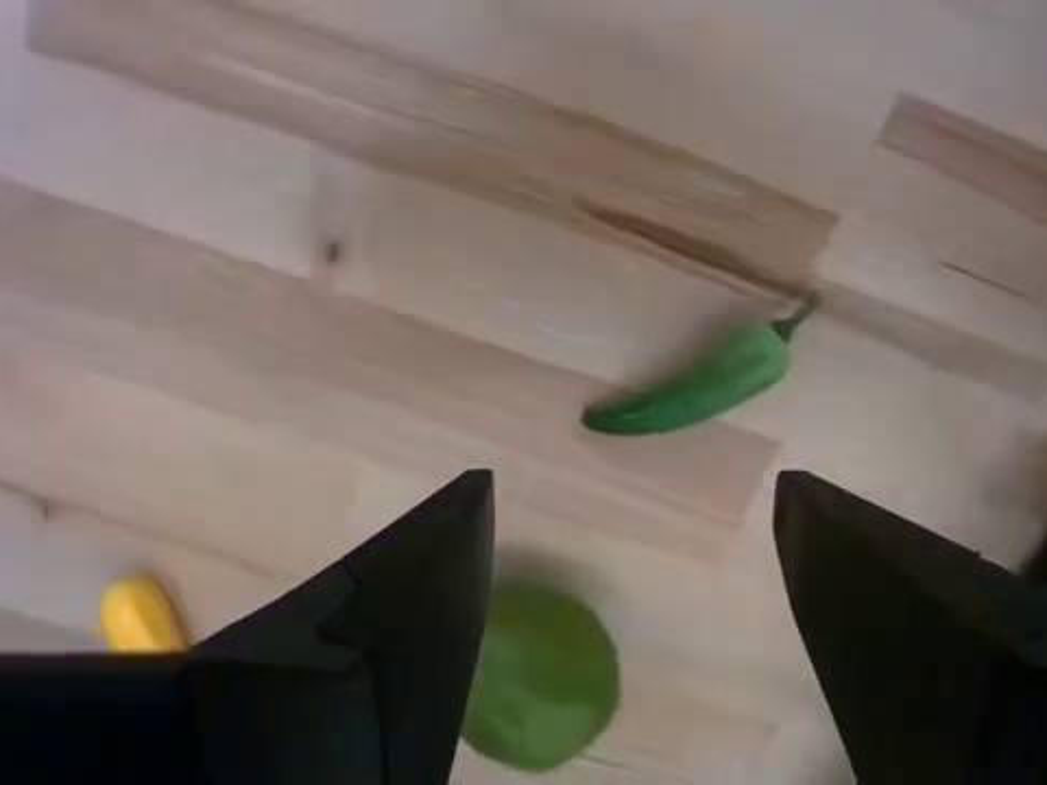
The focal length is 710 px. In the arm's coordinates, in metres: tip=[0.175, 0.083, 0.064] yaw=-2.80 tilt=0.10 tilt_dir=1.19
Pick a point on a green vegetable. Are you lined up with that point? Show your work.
Green vegetable: pixel (742, 369)
Where the gripper would land: (646, 336)
Error right in the picture: about 0.022 m
Error up in the picture: about -0.004 m
Picture right, in the arm's axes = (cos(yaw), sin(yaw)) = (cos(-2.80), sin(-2.80)) = (-0.942, -0.335)
Picture up, in the arm's axes = (-sin(yaw), cos(yaw)) = (0.335, -0.942)
Move = error right * picture right + error up * picture up = 0.022 * (-0.942, -0.335) + (-0.004) * (0.335, -0.942) = (-0.022, -0.004) m
Goal = tip + move = (0.175, 0.083) + (-0.022, -0.004) = (0.153, 0.079) m
Length of the move = sqrt((-0.022)^2 + (-0.004)^2) = 0.022 m
Lined up (within 0.02 m)? 0.022 >= 0.02, so no
